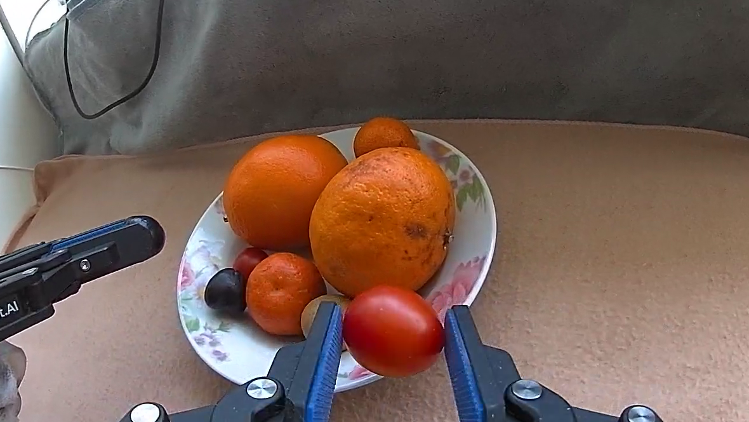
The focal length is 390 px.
Q: What's the red tomato at (x=393, y=331)'s width, in mm? Answer in JSON.
A: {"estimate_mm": 29}
Q: Please tell me the depth of the peach-coloured blanket at (x=640, y=292) as seen from the camera. [mm] Answer in JSON.
A: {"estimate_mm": 163}
Q: Which of the two, the red tomato at (x=393, y=331) or the grey blanket at (x=482, y=6), is further from the camera? Answer in JSON.
A: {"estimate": "grey blanket"}
